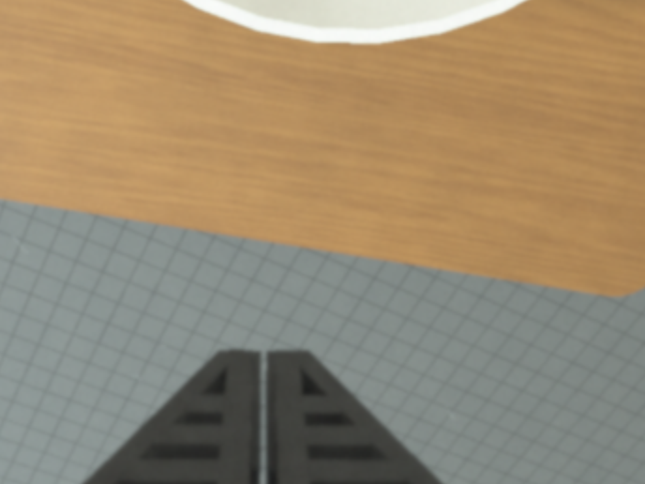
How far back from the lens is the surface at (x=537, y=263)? The surface at (x=537, y=263) sits about 30.0 centimetres away.
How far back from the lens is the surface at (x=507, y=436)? The surface at (x=507, y=436) sits about 34.2 centimetres away.
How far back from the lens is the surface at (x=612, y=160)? The surface at (x=612, y=160) sits about 28.3 centimetres away.
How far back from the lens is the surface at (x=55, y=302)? The surface at (x=55, y=302) sits about 29.1 centimetres away.
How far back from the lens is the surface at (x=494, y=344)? The surface at (x=494, y=344) sits about 31.8 centimetres away.
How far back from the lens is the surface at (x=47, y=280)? The surface at (x=47, y=280) sits about 28.7 centimetres away.
